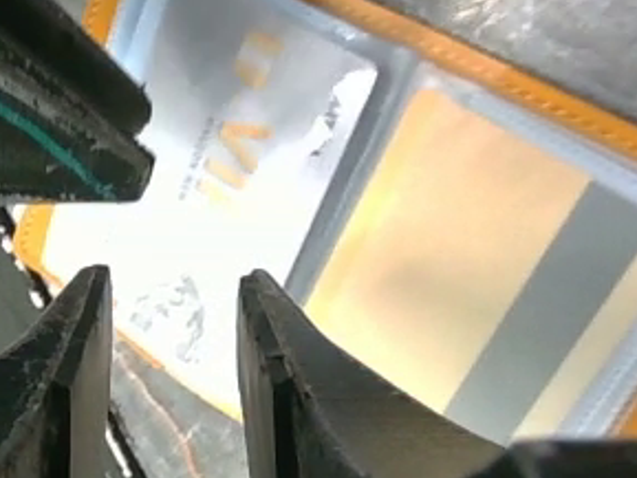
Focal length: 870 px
1. How far are the white credit card seen at (243, 128) and the gold-toned card seen at (519, 261) from each other?
about 65 millimeters
2. How far are the spot at pixel (382, 459) and the spot at pixel (155, 144) from each other?
about 147 millimeters
3. How far are the spot at pixel (549, 14) and the spot at pixel (69, 234) from each other?
about 132 millimeters
4. How far are the spot at pixel (93, 73) and the spot at pixel (300, 3) from each other?
about 46 millimeters
5. From where this photo was taken, how far away is the gold-toned card seen at (519, 261)?
about 168 millimeters
6. Is the white credit card seen at (243, 128) less than 400 millimeters from the camera?
yes
7. Please verify whether the lens is less than 100 millimeters from the spot at pixel (300, 3).
no
8. For this image, is the camera closer to the spot at pixel (382, 459) or not, when compared with the spot at pixel (549, 14)?
yes
